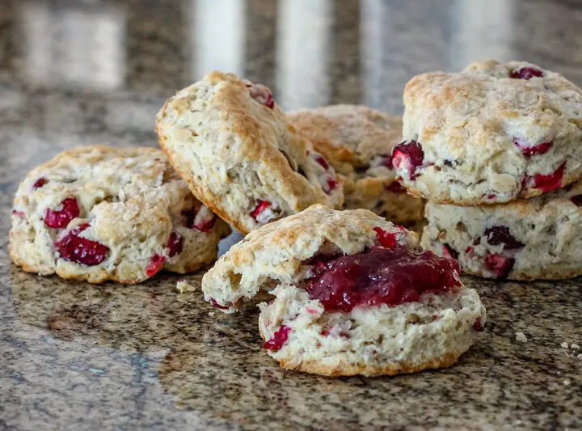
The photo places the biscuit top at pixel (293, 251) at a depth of 425 millimeters.
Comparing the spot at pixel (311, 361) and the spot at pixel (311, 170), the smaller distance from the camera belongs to the spot at pixel (311, 361).
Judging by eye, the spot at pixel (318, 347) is 415 millimeters from the camera.
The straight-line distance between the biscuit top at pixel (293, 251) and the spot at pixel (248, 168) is 56 millimeters.
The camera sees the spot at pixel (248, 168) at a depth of 472 millimeters.
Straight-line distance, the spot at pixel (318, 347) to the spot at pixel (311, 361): 5 millimeters.
